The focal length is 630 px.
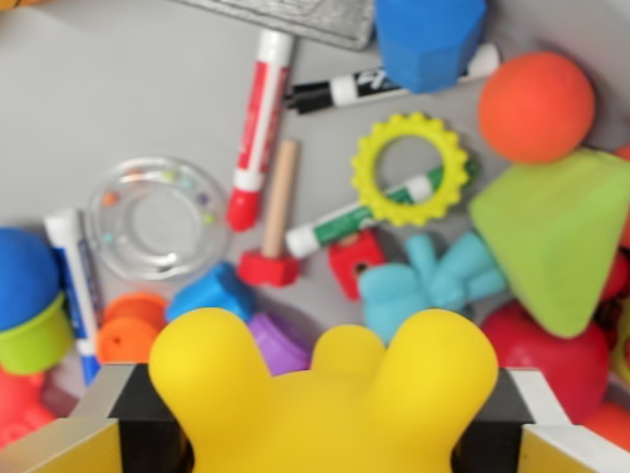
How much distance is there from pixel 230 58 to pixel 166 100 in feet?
0.153

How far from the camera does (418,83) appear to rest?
33.5 centimetres

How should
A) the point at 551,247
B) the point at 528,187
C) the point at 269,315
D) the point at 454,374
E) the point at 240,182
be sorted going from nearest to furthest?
the point at 454,374 → the point at 551,247 → the point at 528,187 → the point at 240,182 → the point at 269,315

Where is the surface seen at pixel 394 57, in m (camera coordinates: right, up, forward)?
(0.041, 0.092, 0.324)

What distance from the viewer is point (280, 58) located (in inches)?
14.00

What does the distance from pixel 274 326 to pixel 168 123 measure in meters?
0.139

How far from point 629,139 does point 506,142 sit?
0.091 metres

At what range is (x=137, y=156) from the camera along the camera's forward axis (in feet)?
1.288

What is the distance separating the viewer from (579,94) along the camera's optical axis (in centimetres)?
32.6

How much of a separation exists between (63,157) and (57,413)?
0.182m

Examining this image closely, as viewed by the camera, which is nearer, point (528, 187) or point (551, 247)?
point (551, 247)

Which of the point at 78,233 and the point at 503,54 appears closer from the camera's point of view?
the point at 503,54

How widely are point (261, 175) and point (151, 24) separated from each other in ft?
0.350

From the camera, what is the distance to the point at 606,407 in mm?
401

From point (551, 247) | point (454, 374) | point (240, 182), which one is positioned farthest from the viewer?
point (240, 182)

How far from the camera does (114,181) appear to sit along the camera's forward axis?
0.395 metres

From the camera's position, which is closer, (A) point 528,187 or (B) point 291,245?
(A) point 528,187

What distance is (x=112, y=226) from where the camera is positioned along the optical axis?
1.323 ft

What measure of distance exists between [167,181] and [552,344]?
246 millimetres

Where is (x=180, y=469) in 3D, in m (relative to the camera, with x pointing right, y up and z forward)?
(-0.020, -0.035, 0.099)

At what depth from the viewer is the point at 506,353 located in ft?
1.216

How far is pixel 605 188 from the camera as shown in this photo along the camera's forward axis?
12.55 inches

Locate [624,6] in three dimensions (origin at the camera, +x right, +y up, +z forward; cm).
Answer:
(12.8, 9.5, 26.0)
